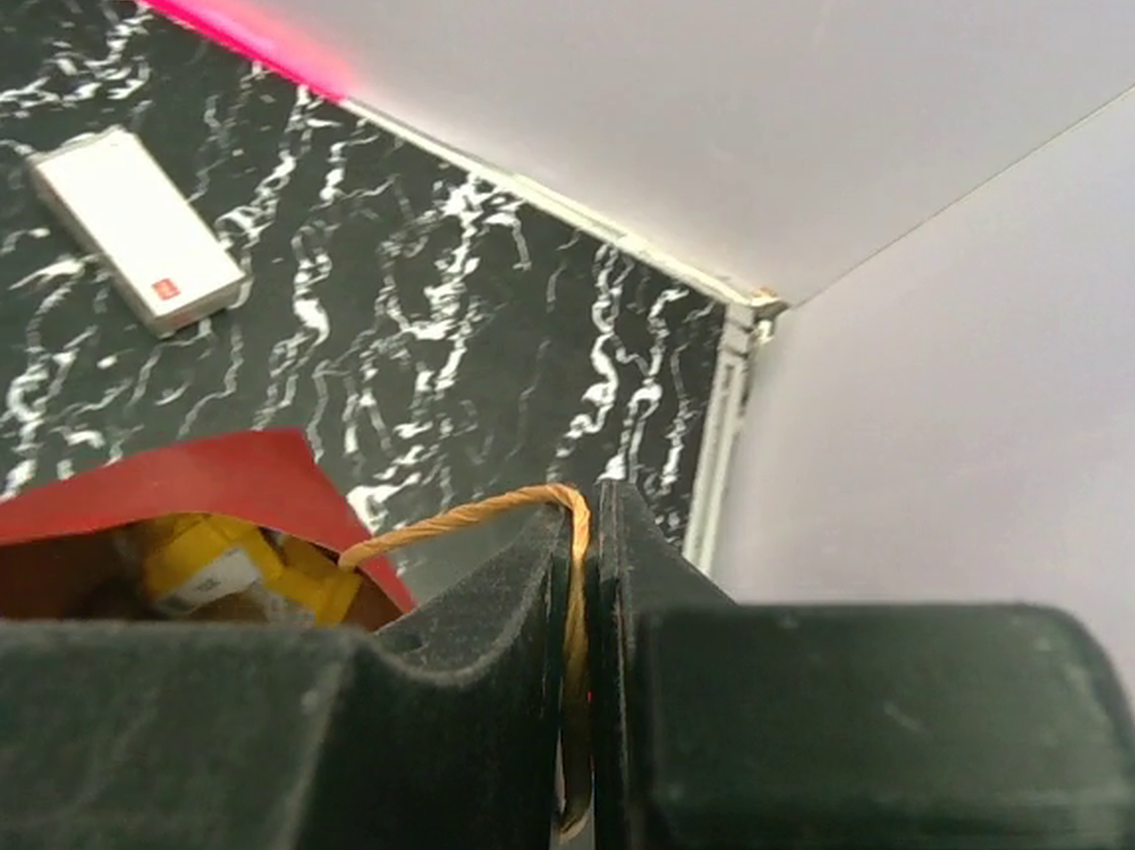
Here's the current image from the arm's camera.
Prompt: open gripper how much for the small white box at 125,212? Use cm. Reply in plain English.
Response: Width-wise, the small white box at 125,212 comes in at 5.9 centimetres.

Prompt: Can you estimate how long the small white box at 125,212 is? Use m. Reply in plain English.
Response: The estimate for the length of the small white box at 125,212 is 0.123 metres.

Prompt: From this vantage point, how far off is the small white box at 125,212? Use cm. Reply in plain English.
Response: From the viewpoint of this photo, the small white box at 125,212 is 45.2 centimetres away.

